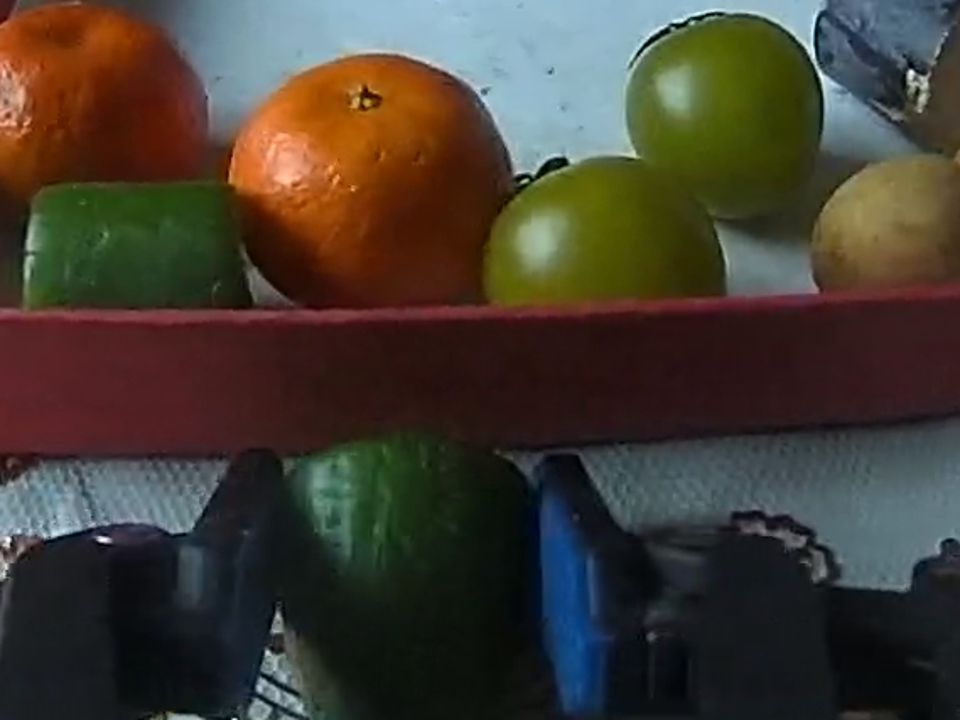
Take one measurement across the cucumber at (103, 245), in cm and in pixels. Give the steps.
Actual span: about 3.2 cm
Edge pixels: (24, 245), (238, 245)
Span in pixels = 238 - 24 = 214 px
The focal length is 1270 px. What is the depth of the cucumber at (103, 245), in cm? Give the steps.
Distance = focal length * actual span / span in pixels = 1270 * 3.2 / 214 = 19.0 cm
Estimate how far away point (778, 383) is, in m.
0.170
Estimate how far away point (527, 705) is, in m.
0.130
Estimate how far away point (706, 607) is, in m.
0.090
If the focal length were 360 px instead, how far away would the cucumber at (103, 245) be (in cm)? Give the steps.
Distance = focal length * actual span / span in pixels = 360 * 3.2 / 214 = 5.4 cm
